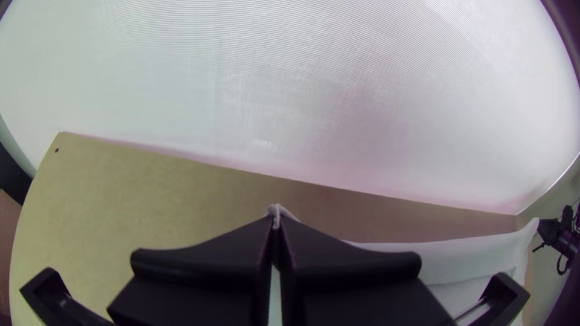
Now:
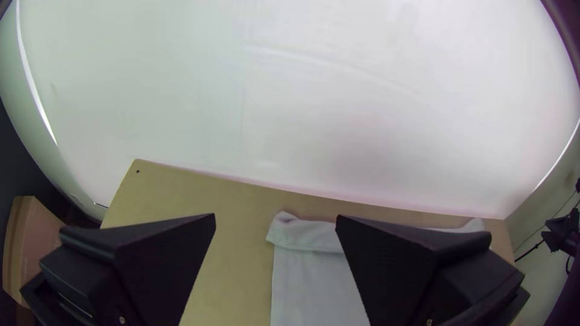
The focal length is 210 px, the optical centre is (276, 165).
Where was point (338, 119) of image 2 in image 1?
[411, 30]
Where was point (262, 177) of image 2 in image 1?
[245, 151]
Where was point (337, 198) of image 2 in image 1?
[378, 191]
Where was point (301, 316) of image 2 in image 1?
out of view
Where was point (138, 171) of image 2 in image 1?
[57, 150]
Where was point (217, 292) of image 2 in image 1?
out of view
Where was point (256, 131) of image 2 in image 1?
[228, 48]
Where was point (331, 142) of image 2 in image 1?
[390, 80]
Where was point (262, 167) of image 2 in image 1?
[244, 132]
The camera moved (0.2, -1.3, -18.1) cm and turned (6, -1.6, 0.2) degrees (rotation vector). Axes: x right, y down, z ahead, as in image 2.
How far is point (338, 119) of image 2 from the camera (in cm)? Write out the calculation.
Match in image 1: (411, 30)
Lens distortion: too large to triangulate
Depth by eye ~ 27.8 cm
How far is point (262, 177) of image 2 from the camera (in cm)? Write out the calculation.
Match in image 1: (245, 151)
Lens distortion: small
With the camera's turn undone = (245, 151) rotated by (-6, 1.6, -0.2) degrees = (251, 173)
Parallax in x = 251 - 262 = -11 px
Pixels from centre = 251 - 276 = -25 px
Depth = (focal length * move right - pixels from centre * move ahead) / parallax = (210 * 0.2 - (-25) * (-18.1)) / (-11) = (42 - 452.5) / (-11) = -410.5 / (-11) = 37.3 cm
